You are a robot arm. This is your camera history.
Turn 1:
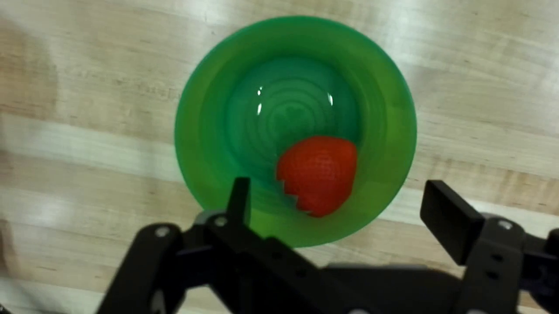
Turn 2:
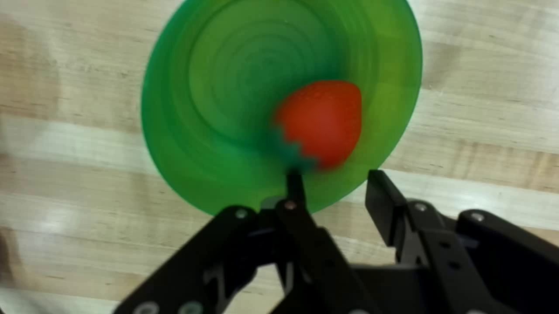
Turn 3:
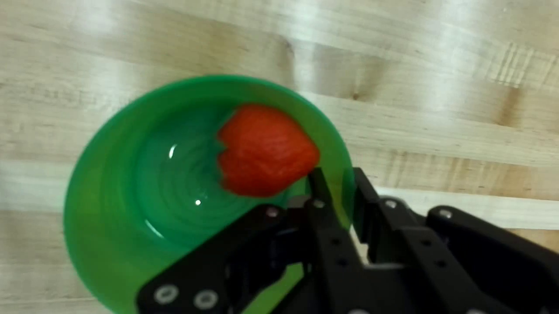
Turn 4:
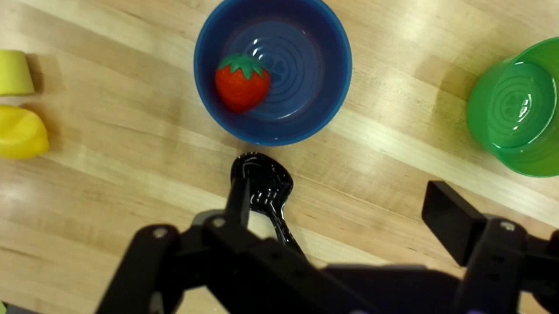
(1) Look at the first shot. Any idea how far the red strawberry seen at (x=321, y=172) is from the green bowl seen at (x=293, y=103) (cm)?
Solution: 5.0 centimetres.
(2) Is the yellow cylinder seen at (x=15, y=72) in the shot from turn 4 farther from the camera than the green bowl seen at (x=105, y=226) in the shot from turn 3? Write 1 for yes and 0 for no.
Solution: 1
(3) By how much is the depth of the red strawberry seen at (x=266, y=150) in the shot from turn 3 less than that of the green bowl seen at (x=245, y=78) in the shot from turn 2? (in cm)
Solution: 4.0 centimetres.
